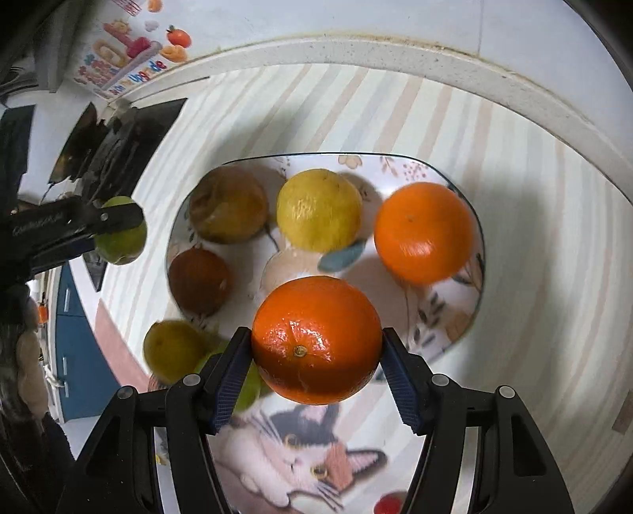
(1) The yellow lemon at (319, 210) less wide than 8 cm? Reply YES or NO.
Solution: YES
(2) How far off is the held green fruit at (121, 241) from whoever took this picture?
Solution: The depth is 13.7 cm.
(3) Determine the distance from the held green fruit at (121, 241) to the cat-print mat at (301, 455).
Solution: About 22.9 cm.
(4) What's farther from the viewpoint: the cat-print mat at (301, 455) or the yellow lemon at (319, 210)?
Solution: The cat-print mat, by depth.
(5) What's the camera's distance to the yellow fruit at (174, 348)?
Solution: It's roughly 17.4 cm from the lens.
